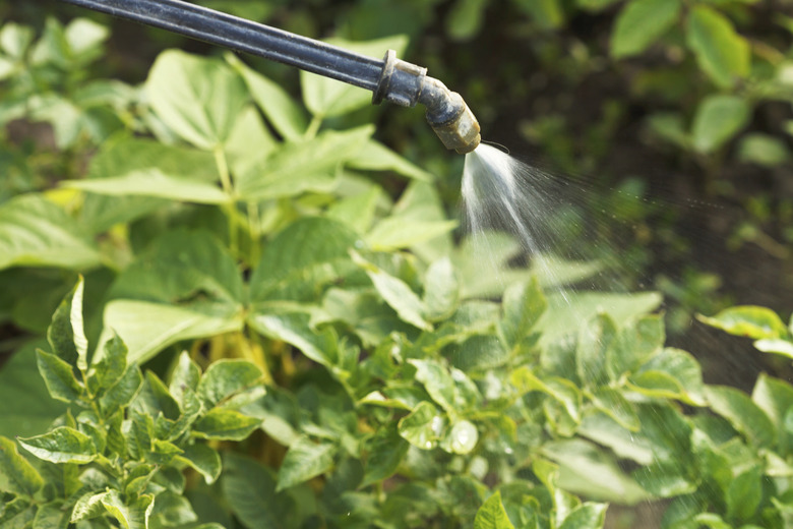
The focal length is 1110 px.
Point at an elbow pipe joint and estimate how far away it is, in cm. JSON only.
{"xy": [433, 99], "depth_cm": 45.2}
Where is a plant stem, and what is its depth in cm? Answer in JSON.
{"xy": [230, 197], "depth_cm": 60.0}
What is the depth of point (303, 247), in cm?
58.2
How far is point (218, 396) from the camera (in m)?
0.484
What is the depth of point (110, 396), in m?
0.471
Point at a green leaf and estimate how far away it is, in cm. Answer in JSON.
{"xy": [154, 186], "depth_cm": 58.7}
